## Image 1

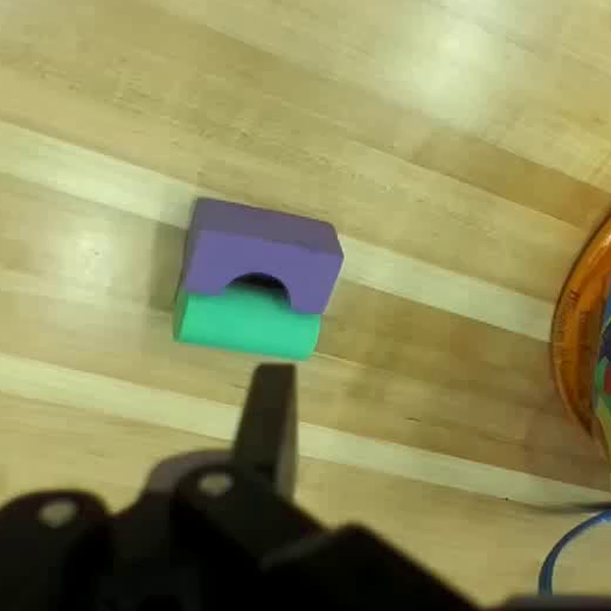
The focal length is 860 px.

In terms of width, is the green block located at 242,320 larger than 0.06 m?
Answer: no
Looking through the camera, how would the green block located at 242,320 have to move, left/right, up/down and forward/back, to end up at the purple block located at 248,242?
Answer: right 0.006 m, up 0.039 m, back 0.021 m
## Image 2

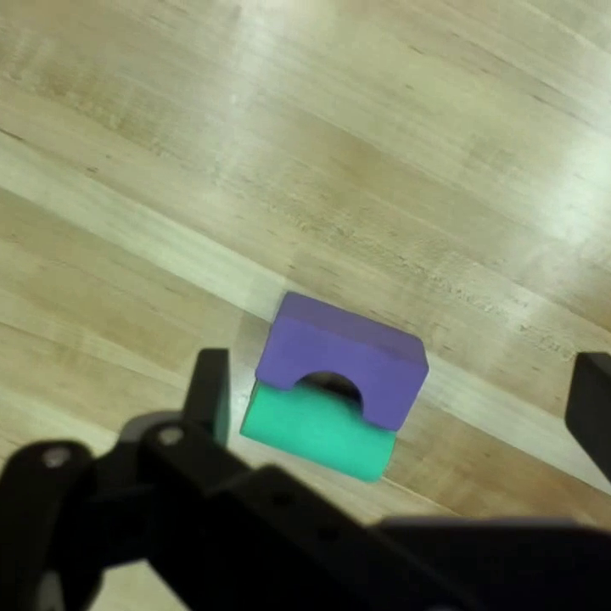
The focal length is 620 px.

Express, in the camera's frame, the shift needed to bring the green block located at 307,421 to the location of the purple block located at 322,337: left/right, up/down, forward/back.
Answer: right 0.007 m, up 0.042 m, back 0.013 m
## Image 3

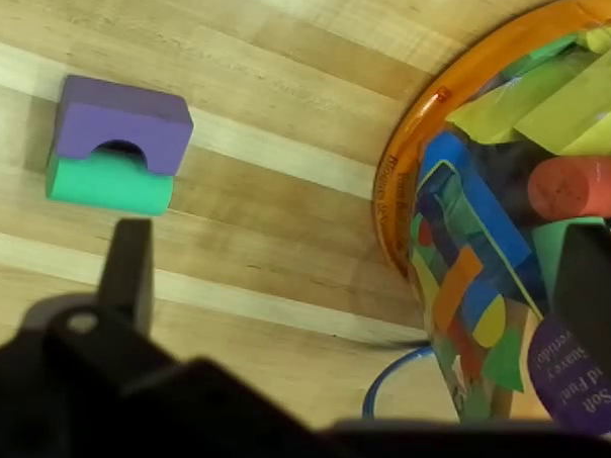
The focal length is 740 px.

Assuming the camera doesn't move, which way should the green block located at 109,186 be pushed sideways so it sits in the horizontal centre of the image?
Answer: right
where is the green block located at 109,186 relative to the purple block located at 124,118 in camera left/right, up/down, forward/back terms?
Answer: left 0.012 m, down 0.040 m, forward 0.022 m
